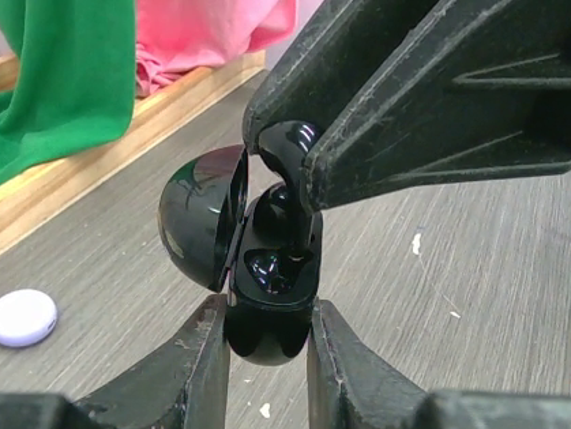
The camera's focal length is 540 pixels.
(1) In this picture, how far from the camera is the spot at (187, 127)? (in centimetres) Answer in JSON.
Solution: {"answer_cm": 66.3}
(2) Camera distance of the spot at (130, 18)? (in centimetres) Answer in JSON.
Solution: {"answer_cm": 45.4}
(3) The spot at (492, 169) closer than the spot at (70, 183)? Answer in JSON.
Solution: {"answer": true}
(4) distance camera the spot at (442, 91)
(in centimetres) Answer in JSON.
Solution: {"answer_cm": 10.7}
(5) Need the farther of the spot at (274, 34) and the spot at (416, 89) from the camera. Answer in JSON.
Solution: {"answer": "spot at (274, 34)"}
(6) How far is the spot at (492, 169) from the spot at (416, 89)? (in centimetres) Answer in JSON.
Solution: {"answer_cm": 3.8}
